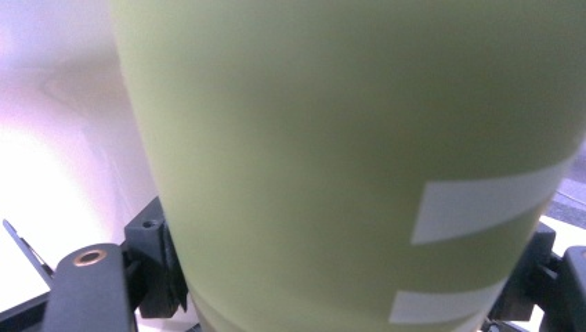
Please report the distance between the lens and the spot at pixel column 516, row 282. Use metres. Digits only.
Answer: 0.070
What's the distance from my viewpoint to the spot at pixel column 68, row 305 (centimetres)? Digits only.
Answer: 5.1
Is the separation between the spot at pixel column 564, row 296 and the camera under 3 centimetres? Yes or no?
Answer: no
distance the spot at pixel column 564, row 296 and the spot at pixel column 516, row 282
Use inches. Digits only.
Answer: 0.3
